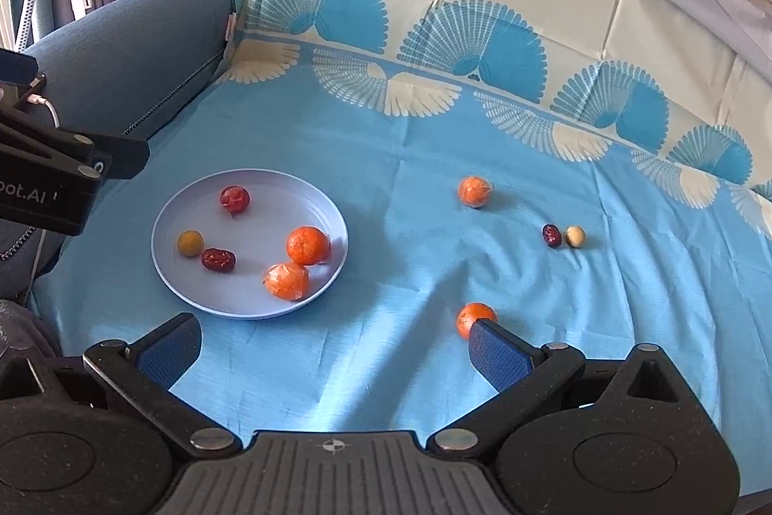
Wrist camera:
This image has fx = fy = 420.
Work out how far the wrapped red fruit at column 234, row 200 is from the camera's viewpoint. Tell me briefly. The depth is 16.8 inches.
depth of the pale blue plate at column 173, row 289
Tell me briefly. About 13.2 inches from the camera.
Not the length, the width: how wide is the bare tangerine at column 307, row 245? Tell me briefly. Best guess: 1.6 inches.
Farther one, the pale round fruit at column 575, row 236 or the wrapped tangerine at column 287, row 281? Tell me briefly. The pale round fruit, it's more distant.
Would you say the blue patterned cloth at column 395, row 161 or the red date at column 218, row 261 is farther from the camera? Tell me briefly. The blue patterned cloth is the more distant one.
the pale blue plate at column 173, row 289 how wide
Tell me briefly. I'd say 7.6 inches.
